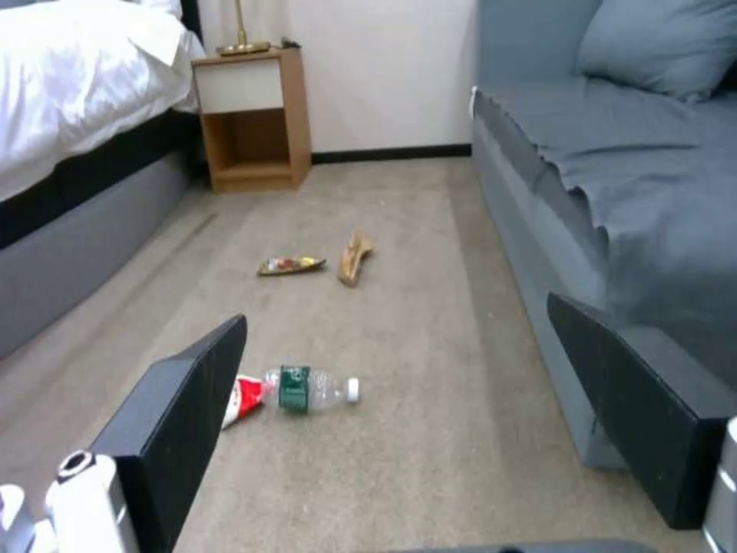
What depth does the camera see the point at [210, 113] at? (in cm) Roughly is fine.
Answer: I'd say 162 cm.
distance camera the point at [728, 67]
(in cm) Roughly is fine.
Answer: Maybe 93 cm.
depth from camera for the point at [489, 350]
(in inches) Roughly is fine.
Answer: The point at [489, 350] sits about 32 in away.
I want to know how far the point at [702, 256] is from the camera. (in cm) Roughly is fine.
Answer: Estimated at 40 cm.
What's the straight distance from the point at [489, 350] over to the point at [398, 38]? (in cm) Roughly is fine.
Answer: roughly 134 cm
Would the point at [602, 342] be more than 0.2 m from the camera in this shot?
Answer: no
